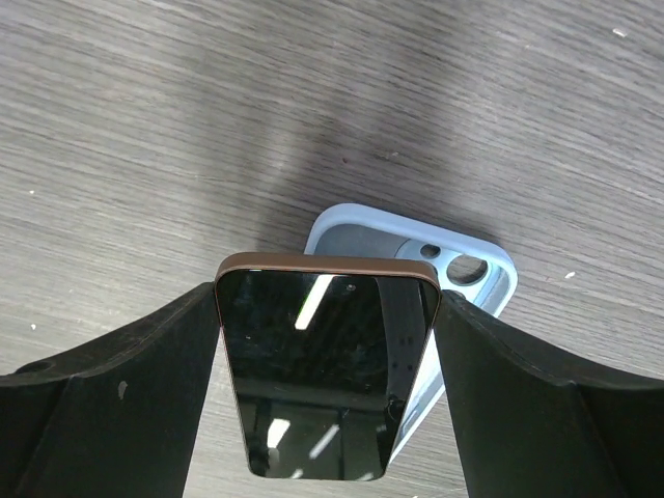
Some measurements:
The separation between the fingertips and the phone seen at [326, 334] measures 16 millimetres.
